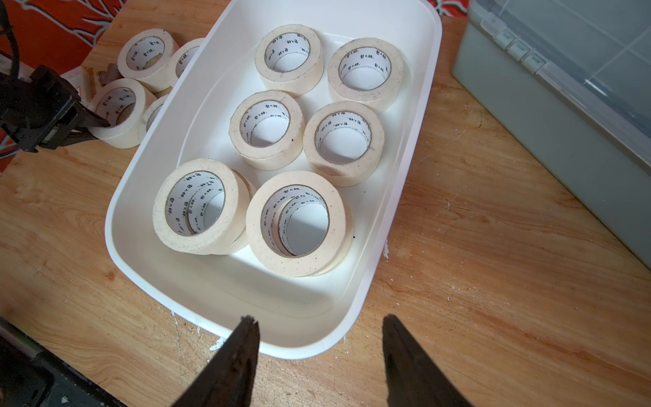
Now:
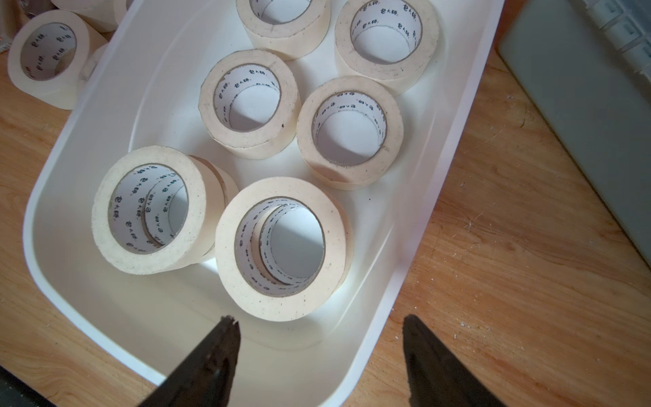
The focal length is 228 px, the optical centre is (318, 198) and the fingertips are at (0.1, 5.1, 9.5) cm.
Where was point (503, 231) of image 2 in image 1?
[477, 207]
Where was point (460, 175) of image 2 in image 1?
[436, 167]
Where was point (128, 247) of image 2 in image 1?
[179, 233]
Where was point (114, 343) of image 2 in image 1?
[175, 302]
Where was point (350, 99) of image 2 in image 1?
[342, 118]
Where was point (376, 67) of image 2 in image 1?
[359, 93]
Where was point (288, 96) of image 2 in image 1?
[295, 119]
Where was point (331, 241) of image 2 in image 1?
[334, 212]
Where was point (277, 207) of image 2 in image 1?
[290, 200]
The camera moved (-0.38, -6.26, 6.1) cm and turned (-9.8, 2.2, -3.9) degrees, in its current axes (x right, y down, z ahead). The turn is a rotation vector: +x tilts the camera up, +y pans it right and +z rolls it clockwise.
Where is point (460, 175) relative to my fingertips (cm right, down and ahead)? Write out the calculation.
In image 1: (436, 167)
Lens distortion: small
Corrected for the turn = (436, 167) rotated by (9.8, -2.2, 3.9) degrees = (432, 135)
Shift in y = 135 − 175 = -40 px
Pixels from centre = 135 − 198 = -63 px
Depth = (focal length × move down − pixels from centre × move ahead) / shift = (228 × (-6.26) − (-63) × 6.1) / (-40) = (-1427.28 − (-384.3)) / (-40) = -1042.98 / (-40) = 26.1 cm
Right of the camera = (x − centre x) × depth / focal length = (460 − 318) × 26.1 / 228 = 16.3 cm
Down from the camera = (y − centre y) × depth / focal length = (175 − 198) × 26.1 / 228 = -2.6 cm
Offset = (right, down, depth) − fingertips = (16.3, -2.6, 26.1) − (0.1, 5.1, 9.5) = (16.2, -7.7, 16.6) cm
Between the fingers? no
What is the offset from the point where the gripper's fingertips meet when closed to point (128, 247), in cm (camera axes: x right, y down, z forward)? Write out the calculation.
In image 1: (179, 233)
Lens distortion: small
Corrected for the turn = (179, 233) rotated by (9.8, -2.2, 3.9) degrees = (167, 184)
Shift in y = 184 − 247 = -63 px
Pixels from centre = 184 − 198 = -14 px
Depth = (focal length × move down − pixels from centre × move ahead) / shift = (228 × (-6.26) − (-14) × 6.1) / (-63) = (-1427.28 − (-85.4)) / (-63) = -1341.88 / (-63) = 21.3 cm
Right of the camera ≈ -17.8 cm
Down from the camera ≈ 4.3 cm
Offset = (right, down, depth) − fingertips = (-17.8, 4.3, 21.3) − (0.1, 5.1, 9.5) = (-17.9, -0.8, 11.8) cm
Between the fingers? no
